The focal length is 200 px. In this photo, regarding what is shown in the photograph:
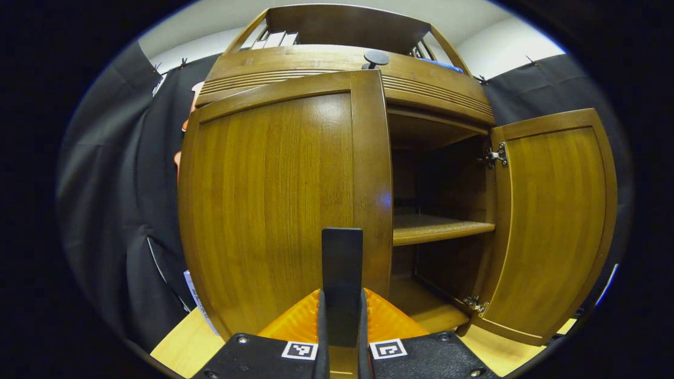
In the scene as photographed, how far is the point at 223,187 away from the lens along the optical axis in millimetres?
203

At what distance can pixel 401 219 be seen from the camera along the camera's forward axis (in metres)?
0.499

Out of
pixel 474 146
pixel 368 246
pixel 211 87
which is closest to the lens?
pixel 368 246

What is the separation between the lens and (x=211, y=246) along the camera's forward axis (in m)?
0.199

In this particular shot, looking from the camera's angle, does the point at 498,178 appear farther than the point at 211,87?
Yes

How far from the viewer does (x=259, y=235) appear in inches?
7.52

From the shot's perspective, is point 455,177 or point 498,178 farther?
point 455,177

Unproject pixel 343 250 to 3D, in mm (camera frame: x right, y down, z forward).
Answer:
(5, 54, 143)

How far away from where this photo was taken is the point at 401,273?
2.052 feet

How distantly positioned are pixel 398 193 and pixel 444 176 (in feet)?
0.589

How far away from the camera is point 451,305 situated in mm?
368

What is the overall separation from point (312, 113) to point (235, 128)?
10.3cm

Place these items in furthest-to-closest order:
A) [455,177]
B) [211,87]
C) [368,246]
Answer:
[455,177] > [211,87] > [368,246]

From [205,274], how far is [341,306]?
0.202 metres

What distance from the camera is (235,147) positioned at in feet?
0.674

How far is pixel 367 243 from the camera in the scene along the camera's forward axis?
0.171 meters

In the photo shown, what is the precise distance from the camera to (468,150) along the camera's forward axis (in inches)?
14.42

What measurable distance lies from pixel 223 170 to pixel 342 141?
14.8 centimetres

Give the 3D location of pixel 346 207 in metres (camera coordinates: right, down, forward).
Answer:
(0.009, 0.019, 0.180)

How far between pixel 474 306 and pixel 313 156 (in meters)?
0.489

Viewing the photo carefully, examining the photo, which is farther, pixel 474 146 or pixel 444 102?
pixel 474 146

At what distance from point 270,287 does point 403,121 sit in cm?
35.1

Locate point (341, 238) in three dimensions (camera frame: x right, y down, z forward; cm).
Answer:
(0.3, 4.3, 14.5)
